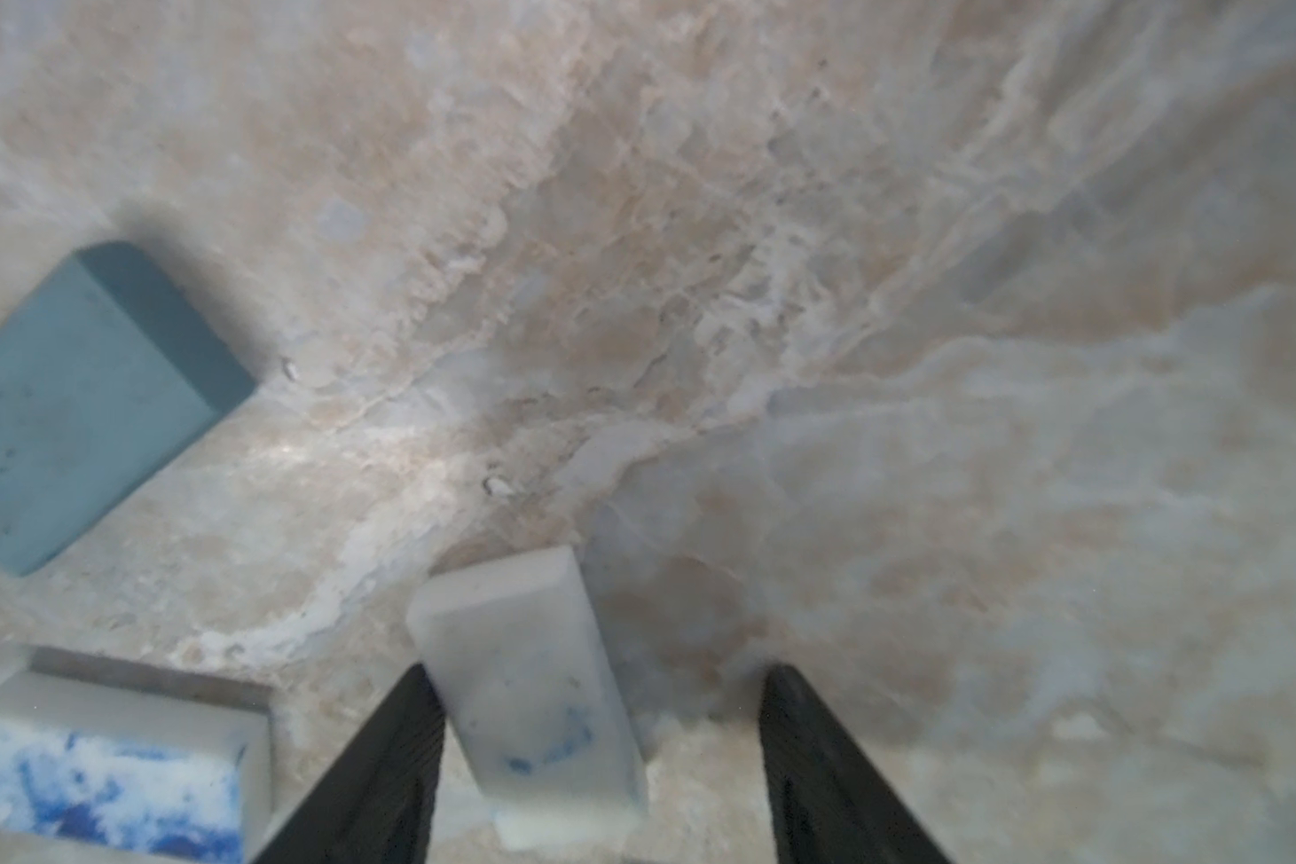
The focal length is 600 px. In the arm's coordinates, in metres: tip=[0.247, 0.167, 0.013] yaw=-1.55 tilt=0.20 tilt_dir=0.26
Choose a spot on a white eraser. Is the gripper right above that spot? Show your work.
White eraser: pixel (530, 703)
Spot straight below the gripper: (610, 700)
Error right in the image ≈ -0.011 m
Error up in the image ≈ 0.006 m
Image right, in the arm's axes = (cos(yaw), sin(yaw)) = (cos(-1.55), sin(-1.55)) = (0.021, -1.000)
Image up, in the arm's axes = (-sin(yaw), cos(yaw)) = (1.000, 0.021)
Move = error right · image right + error up · image up = -0.011 · (0.021, -1.000) + 0.006 · (1.000, 0.021) = (0.006, 0.011) m
Goal = tip + move = (0.247, 0.167) + (0.006, 0.011) = (0.253, 0.178) m
Distance to move = √(0.006² + 0.011²) = 0.013 m
Lined up (within 0.02 m)? 0.013 < 0.02, so yes
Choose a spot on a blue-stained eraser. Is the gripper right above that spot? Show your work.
Blue-stained eraser: pixel (110, 786)
Spot straight below the gripper: (610, 700)
Error right in the image ≈ -0.080 m
Error up in the image ≈ -0.015 m
Image right, in the arm's axes = (cos(yaw), sin(yaw)) = (cos(-1.55), sin(-1.55)) = (0.021, -1.000)
Image up, in the arm's axes = (-sin(yaw), cos(yaw)) = (1.000, 0.021)
Move = error right · image right + error up · image up = -0.080 · (0.021, -1.000) + (-0.015) · (1.000, 0.021) = (-0.017, 0.080) m
Goal = tip + move = (0.247, 0.167) + (-0.017, 0.080) = (0.230, 0.247) m
Distance to move = √((-0.017)² + 0.080²) = 0.082 m
Lined up (within 0.02 m)? 0.082 ≥ 0.02, so no
